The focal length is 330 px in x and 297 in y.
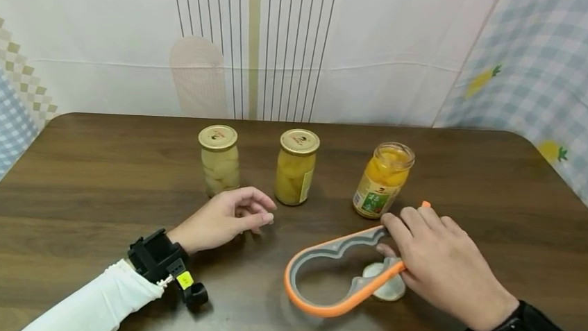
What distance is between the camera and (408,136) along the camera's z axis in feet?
2.372

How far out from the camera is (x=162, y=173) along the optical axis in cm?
57.6

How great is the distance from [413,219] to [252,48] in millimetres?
389

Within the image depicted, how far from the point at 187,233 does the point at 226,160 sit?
0.448ft

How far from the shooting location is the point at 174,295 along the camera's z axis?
1.386ft

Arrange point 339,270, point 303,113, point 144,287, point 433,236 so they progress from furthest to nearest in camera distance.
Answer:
point 303,113
point 339,270
point 433,236
point 144,287

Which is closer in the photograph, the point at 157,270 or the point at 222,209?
the point at 157,270

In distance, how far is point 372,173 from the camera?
48.9cm

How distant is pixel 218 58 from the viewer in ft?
1.862

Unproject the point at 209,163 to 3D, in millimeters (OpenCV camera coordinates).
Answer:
(-125, -3, 479)

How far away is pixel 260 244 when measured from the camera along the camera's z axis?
49.5 cm

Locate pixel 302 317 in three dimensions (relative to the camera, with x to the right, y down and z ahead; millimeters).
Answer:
(9, 211, 432)

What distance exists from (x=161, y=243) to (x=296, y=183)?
0.229 m

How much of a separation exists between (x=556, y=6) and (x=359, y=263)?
1.854 ft

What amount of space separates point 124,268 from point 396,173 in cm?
37.1

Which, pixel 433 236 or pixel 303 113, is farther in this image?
pixel 303 113

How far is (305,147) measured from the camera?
18.15 inches

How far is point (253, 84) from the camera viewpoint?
2.048ft

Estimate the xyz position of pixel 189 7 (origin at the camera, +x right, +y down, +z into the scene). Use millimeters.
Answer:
(-162, -274, 490)

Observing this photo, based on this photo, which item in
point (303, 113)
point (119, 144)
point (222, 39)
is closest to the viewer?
point (222, 39)

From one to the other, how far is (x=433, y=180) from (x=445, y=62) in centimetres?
23.9

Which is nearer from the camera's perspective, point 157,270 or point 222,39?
point 157,270

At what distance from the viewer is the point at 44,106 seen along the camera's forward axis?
620 millimetres
